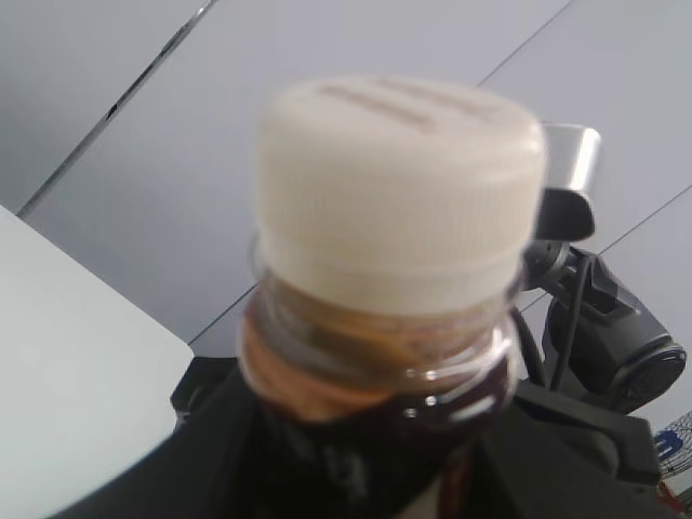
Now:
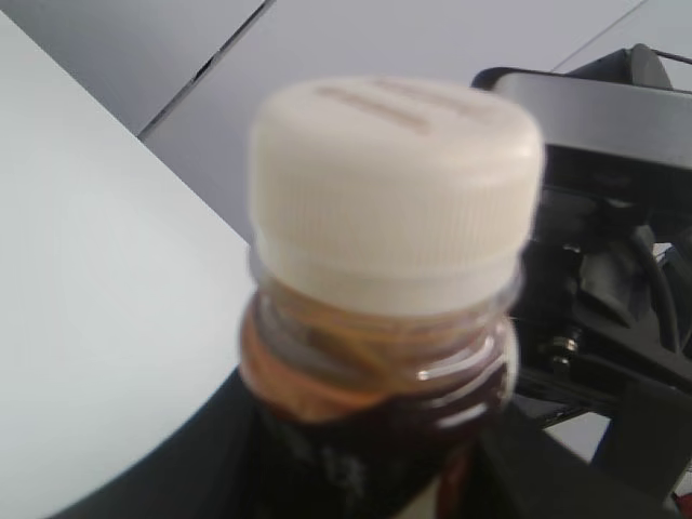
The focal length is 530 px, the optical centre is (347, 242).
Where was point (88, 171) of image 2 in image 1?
out of view
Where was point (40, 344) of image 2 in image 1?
out of view
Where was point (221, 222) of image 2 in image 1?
[119, 294]
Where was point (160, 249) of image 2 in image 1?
[44, 333]
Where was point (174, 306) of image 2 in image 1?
[62, 396]
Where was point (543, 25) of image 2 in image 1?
[430, 75]
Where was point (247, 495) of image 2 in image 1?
on the gripper
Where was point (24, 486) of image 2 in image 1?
out of view
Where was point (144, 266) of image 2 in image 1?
[24, 355]
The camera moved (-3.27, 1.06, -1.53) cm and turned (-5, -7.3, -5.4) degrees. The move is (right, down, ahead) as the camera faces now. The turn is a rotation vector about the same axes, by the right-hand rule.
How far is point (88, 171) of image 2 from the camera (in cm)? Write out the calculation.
Match in image 1: out of view, so can't triangulate
Depth by eye ≈ 61.8 cm
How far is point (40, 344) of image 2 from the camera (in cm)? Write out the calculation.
Match in image 1: out of view, so can't triangulate
Depth by eye ≈ 45.0 cm
